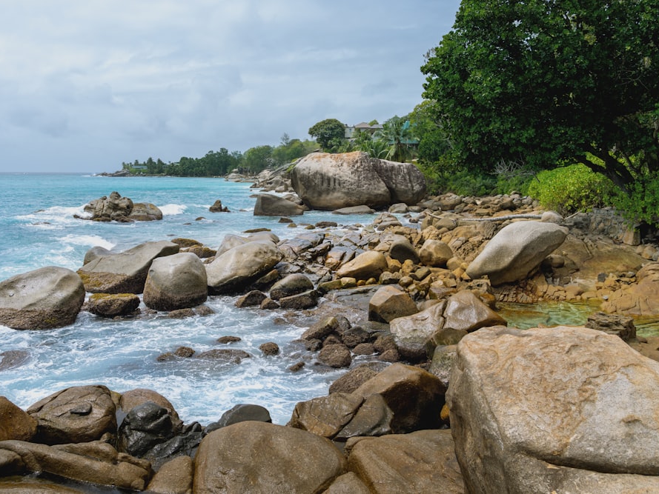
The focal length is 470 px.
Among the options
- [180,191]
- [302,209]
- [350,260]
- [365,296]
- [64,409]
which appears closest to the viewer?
[64,409]

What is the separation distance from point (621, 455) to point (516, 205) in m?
25.6

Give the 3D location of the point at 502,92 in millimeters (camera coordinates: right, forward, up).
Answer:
(4874, 13446, 4378)

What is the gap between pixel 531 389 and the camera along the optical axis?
346 centimetres

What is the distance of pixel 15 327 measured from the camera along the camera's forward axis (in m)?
9.82

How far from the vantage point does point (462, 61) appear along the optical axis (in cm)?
1414

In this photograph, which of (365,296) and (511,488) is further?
(365,296)

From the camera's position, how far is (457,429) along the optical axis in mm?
3880

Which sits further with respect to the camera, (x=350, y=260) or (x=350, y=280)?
(x=350, y=260)

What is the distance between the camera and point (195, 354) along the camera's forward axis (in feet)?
28.5

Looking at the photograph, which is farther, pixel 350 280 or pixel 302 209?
pixel 302 209

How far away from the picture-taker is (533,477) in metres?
3.08

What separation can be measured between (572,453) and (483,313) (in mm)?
5486

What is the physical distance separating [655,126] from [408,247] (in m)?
7.48

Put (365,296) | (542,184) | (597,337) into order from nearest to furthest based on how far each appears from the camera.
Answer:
1. (597,337)
2. (365,296)
3. (542,184)

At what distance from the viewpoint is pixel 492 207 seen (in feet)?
87.5

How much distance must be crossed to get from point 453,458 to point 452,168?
118ft

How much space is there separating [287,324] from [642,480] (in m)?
8.12

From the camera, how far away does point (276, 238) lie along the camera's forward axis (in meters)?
18.6

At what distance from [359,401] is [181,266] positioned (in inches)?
288

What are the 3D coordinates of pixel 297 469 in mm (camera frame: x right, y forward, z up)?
(-293, 4298, -2033)

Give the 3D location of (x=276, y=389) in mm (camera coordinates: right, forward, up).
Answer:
(-841, 7370, -2246)

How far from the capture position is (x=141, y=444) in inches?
213
